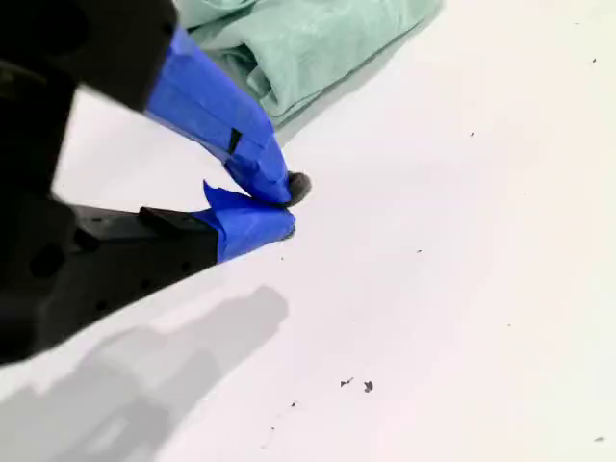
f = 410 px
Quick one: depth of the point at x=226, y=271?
That's 17.8 centimetres.
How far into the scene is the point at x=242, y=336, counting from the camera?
It's 16.0 centimetres away.
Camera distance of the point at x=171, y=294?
Its depth is about 17.1 centimetres.
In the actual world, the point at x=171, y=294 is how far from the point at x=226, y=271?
Approximately 2.3 centimetres.
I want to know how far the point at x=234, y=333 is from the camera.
The camera is 16.1 centimetres from the point at x=234, y=333.
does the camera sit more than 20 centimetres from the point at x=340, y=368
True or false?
false
